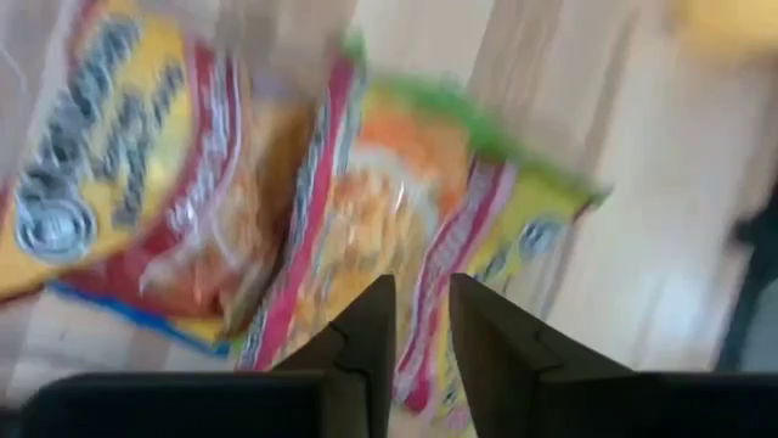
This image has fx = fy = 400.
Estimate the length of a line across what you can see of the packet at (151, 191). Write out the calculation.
Actual span ~ 11.1 cm
Endpoints: (119, 299), (198, 40)
Apparent span = sqrt((198 - 119)**2 + (299 - 40)**2) = 271 px
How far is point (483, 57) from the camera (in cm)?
27.0
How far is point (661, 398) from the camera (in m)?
0.035
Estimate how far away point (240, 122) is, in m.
0.158
